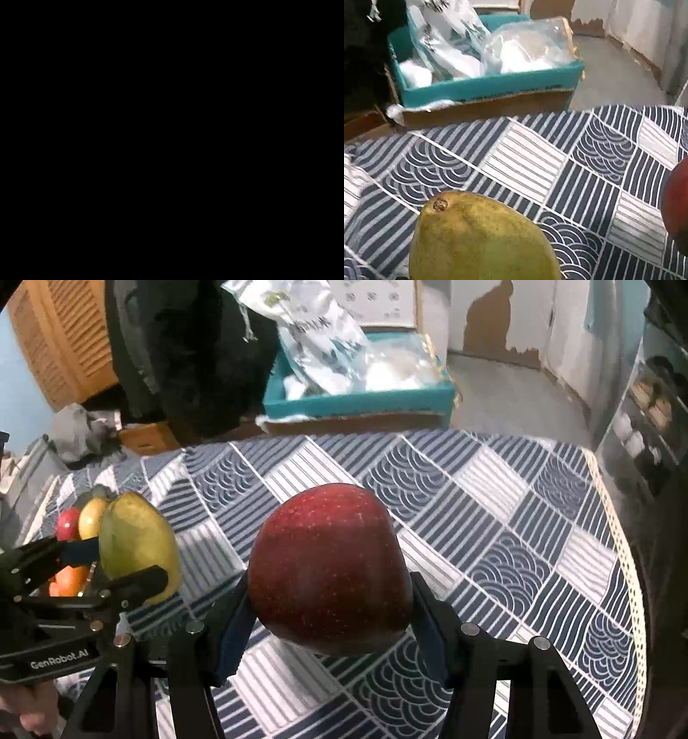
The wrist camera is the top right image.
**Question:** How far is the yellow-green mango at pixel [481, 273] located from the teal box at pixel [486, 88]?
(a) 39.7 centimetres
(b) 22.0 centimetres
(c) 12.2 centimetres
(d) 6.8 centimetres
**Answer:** (a) 39.7 centimetres

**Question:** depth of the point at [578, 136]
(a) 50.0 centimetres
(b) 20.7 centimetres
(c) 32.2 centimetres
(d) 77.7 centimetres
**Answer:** (c) 32.2 centimetres

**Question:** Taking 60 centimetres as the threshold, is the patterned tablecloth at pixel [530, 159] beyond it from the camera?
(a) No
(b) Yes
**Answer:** (a) No

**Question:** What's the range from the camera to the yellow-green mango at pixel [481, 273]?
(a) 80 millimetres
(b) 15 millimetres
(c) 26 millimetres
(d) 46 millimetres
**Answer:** (a) 80 millimetres

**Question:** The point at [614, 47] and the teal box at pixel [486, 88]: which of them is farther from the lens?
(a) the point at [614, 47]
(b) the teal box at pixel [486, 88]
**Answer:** (a) the point at [614, 47]

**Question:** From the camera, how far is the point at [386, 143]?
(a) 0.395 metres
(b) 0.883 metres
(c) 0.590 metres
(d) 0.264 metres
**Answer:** (d) 0.264 metres

